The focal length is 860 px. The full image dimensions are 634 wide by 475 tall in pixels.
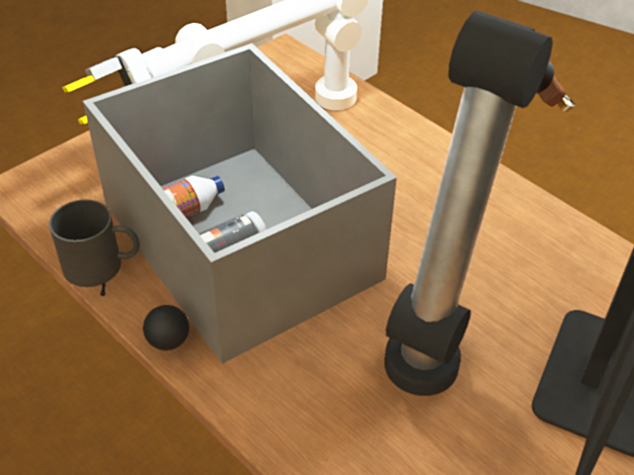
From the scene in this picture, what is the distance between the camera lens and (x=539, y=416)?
3.942 ft

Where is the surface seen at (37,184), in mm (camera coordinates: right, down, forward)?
(-488, -93, 1530)

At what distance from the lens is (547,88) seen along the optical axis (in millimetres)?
1346

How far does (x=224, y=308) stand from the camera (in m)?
1.187

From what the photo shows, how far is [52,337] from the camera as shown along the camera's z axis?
2.481 metres

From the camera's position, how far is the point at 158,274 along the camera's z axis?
1.380m

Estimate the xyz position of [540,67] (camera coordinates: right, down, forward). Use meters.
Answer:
(0.252, -0.191, 0.965)

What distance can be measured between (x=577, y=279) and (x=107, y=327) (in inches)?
29.45

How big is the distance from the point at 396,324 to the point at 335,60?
2.110 feet

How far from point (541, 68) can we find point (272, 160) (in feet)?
2.205

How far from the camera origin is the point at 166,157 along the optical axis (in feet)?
4.901

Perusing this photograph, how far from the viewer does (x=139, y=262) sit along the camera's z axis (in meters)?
1.405

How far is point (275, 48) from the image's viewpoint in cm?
183.7

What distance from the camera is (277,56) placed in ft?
5.962

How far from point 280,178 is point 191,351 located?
1.310ft

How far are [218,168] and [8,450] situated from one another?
1.121 meters

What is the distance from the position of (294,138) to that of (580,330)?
1.809 feet

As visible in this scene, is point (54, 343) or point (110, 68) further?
point (54, 343)

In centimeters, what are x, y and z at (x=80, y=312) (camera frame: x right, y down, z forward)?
(-68.8, 21.8, 254.7)
